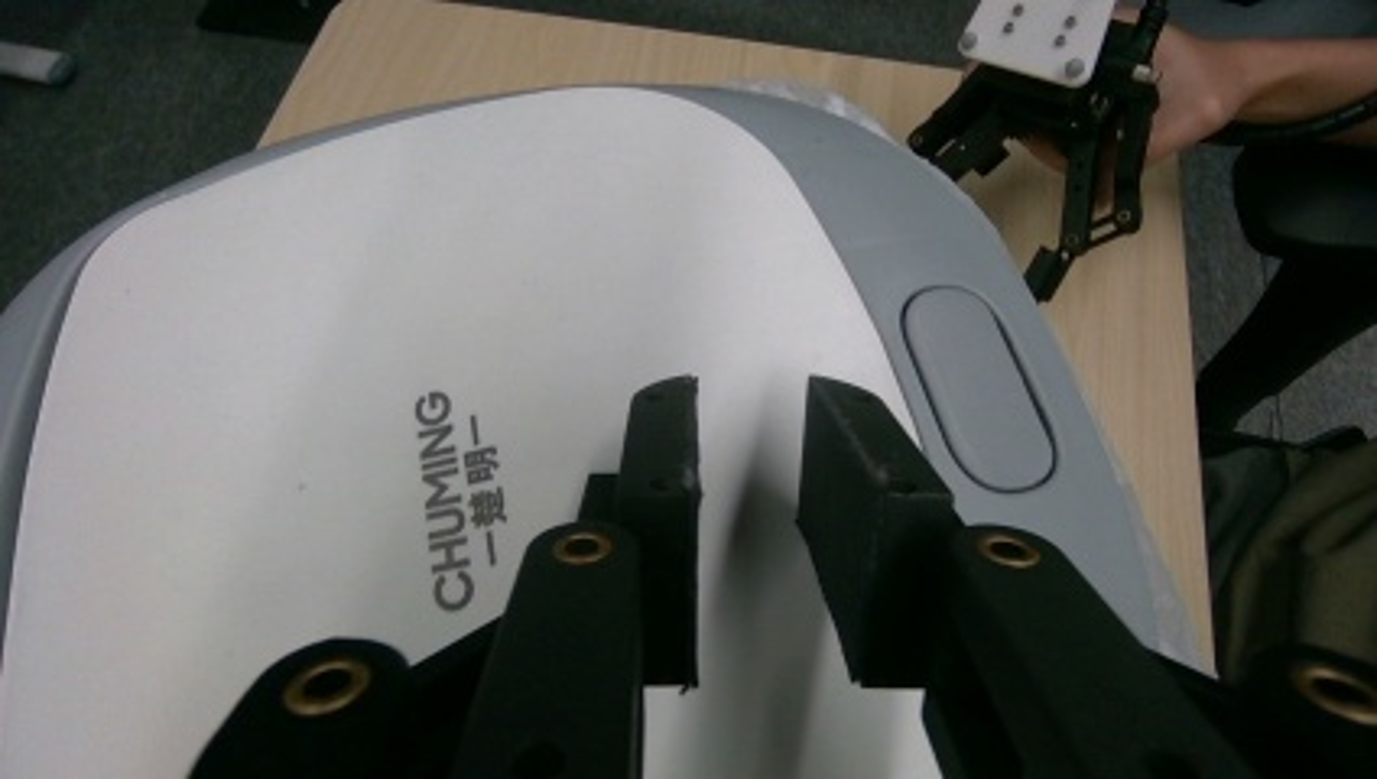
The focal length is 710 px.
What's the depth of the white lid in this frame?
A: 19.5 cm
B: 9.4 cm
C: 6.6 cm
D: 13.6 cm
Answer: D
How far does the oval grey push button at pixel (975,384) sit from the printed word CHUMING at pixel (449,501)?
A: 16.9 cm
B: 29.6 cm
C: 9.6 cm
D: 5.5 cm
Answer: C
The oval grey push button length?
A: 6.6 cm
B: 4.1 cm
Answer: B
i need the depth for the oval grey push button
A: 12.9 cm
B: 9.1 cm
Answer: A
